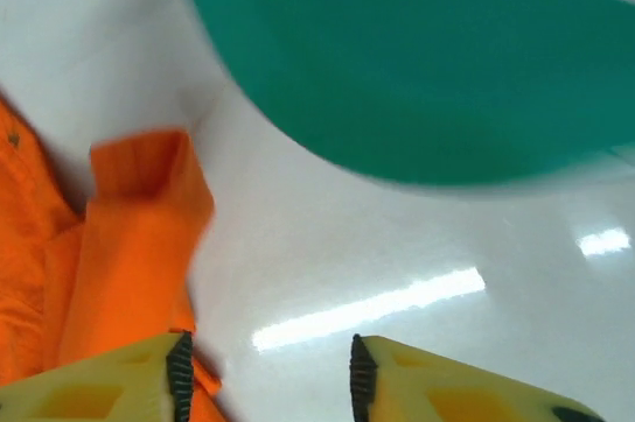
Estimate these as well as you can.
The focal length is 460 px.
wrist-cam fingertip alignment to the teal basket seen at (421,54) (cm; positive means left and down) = [-4.8, -4.6]
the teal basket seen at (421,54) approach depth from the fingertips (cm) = 8.2
